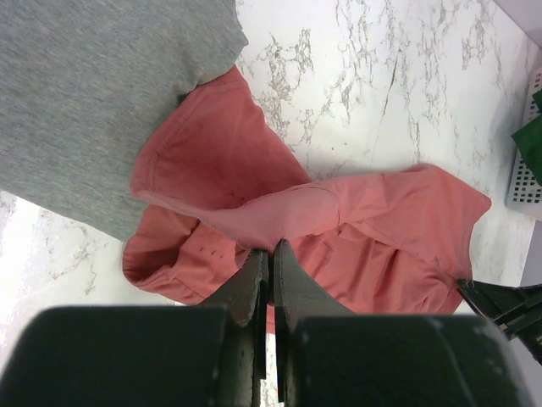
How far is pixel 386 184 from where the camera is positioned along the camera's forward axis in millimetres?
456

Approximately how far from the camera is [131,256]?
32.7 centimetres

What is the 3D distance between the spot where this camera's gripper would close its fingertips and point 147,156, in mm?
181

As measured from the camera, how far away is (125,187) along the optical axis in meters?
0.275

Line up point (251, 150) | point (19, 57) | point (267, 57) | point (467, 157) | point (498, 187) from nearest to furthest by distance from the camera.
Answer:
point (19, 57)
point (251, 150)
point (267, 57)
point (467, 157)
point (498, 187)

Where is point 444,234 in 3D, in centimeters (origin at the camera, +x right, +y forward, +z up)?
(27.1, 53.3, -4.8)

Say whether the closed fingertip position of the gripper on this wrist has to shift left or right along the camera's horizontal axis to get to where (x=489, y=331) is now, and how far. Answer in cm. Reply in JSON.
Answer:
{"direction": "right", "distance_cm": 2.3}

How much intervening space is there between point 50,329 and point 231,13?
347 millimetres

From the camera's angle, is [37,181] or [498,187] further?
[498,187]

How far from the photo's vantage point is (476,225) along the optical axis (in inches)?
24.30

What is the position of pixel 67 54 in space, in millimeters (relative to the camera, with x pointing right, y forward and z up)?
(-157, 246, 112)

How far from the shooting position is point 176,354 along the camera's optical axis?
0.103ft

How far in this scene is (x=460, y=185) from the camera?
540mm

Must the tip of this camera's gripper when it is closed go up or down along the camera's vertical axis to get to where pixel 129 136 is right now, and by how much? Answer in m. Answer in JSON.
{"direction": "up", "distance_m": 0.075}

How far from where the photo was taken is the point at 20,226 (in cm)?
28.8

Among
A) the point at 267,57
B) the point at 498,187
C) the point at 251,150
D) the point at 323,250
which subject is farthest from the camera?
the point at 498,187

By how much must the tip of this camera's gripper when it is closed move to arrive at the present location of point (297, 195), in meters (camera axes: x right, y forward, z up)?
(0.021, 0.155, 0.027)

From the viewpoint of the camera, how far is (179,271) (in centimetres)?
33.1

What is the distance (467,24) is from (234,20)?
0.436 meters

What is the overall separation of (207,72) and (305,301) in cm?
27.5

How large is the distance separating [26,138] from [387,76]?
1.416 ft

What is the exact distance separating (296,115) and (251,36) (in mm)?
103

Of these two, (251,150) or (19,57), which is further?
(251,150)

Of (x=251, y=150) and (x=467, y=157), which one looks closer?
(x=251, y=150)

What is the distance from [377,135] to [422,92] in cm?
11.3

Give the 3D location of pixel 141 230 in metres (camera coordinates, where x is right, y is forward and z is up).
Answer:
(-0.131, 0.324, -0.025)

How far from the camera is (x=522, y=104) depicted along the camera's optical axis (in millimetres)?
644
